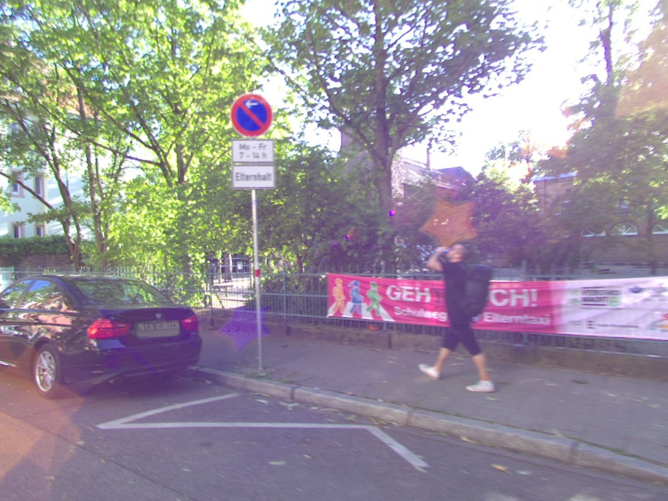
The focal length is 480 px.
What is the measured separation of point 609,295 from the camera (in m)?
6.01

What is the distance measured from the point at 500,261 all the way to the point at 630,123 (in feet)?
16.7

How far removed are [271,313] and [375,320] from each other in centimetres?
228

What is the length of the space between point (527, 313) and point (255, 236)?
562cm

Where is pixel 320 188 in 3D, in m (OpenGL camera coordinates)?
(-0.25, 1.05, -8.38)

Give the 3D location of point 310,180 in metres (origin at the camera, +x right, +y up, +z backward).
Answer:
(-0.42, 1.15, -8.09)

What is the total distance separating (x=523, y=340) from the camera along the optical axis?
6.59m

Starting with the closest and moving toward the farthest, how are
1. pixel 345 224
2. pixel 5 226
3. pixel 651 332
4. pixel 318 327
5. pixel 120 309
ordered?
pixel 120 309 < pixel 651 332 < pixel 318 327 < pixel 345 224 < pixel 5 226

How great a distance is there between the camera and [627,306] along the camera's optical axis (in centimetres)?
591

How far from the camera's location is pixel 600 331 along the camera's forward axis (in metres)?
6.04

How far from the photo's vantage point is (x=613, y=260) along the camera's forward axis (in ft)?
21.2

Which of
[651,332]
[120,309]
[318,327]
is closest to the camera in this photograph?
[120,309]

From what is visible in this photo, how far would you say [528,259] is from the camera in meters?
7.22

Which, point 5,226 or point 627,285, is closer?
point 627,285

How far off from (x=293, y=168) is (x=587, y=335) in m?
4.39

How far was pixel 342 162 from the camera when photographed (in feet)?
30.6

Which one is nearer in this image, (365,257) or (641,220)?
(641,220)

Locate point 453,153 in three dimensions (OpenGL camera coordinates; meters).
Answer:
(2.69, 2.16, -11.22)

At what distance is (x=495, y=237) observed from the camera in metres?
6.41

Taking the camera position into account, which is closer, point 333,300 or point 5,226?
point 333,300

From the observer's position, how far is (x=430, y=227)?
25.0ft

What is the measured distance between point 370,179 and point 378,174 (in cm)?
17

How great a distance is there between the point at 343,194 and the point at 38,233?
30172mm
